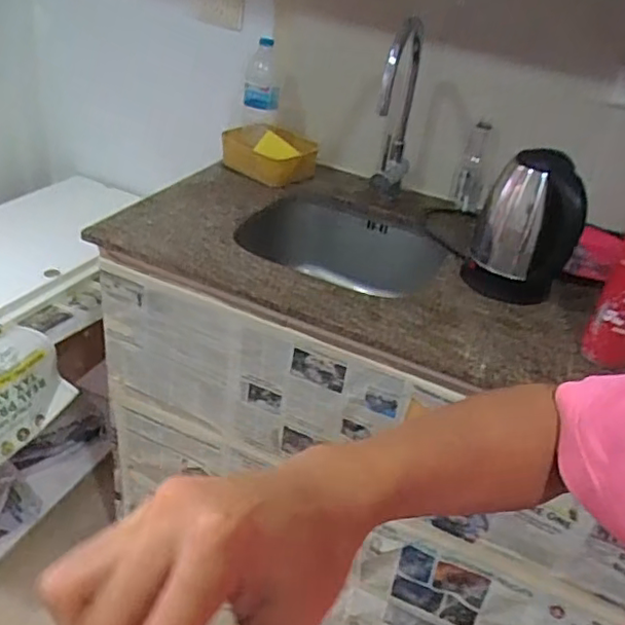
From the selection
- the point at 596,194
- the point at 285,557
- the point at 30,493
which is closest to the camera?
the point at 285,557

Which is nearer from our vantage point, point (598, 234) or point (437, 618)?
point (437, 618)

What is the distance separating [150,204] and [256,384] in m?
0.431

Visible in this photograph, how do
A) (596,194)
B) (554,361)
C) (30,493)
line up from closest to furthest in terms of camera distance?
(554,361)
(596,194)
(30,493)

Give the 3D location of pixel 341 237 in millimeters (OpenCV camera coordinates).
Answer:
(68, -173, 1489)

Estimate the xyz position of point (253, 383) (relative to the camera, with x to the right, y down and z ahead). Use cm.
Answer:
(-10.7, 12.9, 116.2)

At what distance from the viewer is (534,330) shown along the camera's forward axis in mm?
1075

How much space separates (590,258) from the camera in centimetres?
139.0

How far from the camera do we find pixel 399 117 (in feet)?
4.716

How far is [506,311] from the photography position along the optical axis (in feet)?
3.670

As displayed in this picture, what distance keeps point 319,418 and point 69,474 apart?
1.042 meters

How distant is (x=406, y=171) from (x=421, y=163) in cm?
4.8

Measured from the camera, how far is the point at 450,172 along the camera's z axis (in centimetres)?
159.9

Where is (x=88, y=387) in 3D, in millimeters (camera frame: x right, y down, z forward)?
(-728, 243, 2087)

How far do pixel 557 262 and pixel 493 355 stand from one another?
0.239m

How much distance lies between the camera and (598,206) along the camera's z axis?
1.363m

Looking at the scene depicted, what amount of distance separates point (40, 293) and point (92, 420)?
2.275 ft

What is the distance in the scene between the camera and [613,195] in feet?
4.397

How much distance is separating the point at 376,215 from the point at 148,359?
0.599m

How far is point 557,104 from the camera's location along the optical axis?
1.357 metres

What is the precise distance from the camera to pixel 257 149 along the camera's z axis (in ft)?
4.755

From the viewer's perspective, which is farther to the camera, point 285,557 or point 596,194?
point 596,194
